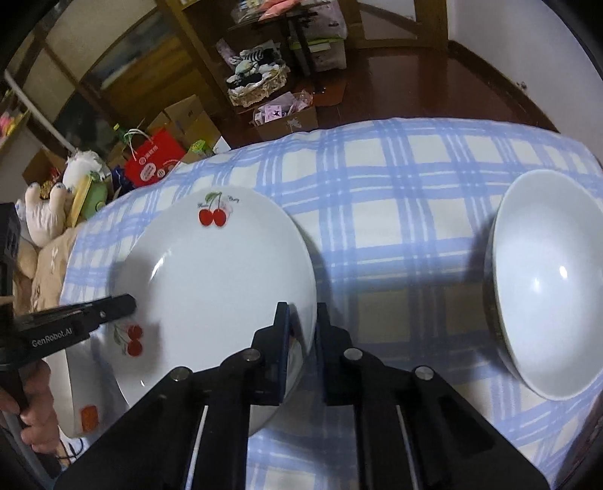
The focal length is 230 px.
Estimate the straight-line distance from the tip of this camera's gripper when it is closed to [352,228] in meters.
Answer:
0.060

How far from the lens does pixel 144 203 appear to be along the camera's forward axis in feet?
0.726

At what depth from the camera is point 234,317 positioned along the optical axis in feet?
0.474

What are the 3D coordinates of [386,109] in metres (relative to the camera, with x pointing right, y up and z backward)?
(0.365, 0.599, -0.808)

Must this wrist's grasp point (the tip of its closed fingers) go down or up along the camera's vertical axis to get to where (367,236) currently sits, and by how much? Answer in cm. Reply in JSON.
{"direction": "up", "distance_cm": 4.5}

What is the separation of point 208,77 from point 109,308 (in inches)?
44.35

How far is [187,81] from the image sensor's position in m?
0.820

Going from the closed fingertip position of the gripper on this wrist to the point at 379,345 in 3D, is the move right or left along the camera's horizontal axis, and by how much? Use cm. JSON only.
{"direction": "right", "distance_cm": 4.1}

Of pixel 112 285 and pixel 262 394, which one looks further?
pixel 112 285

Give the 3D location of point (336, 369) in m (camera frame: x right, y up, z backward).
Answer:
(0.013, -0.042, -0.075)

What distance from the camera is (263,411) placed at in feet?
0.312

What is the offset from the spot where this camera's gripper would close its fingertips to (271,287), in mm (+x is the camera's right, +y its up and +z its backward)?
(-19, 13, -12)

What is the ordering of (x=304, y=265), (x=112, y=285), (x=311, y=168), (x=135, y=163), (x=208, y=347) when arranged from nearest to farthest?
(x=304, y=265) < (x=208, y=347) < (x=311, y=168) < (x=112, y=285) < (x=135, y=163)

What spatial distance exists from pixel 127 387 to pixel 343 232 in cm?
20.1

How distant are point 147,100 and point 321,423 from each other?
147.4cm

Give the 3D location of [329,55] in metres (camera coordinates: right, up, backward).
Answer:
(0.149, 1.026, -0.901)

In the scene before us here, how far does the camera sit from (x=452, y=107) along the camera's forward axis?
74.9cm

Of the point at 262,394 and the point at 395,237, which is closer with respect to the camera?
the point at 262,394

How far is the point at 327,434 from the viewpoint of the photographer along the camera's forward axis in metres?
0.095

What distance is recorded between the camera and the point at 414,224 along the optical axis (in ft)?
0.425

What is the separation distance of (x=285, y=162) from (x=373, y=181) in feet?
0.234

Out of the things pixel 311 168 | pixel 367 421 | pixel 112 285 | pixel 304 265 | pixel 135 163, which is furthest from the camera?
pixel 135 163

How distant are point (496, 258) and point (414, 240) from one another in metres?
0.061

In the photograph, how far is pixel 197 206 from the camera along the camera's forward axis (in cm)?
17.9

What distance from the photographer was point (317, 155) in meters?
0.167

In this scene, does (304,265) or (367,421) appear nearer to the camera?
(367,421)

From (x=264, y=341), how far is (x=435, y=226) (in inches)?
4.55
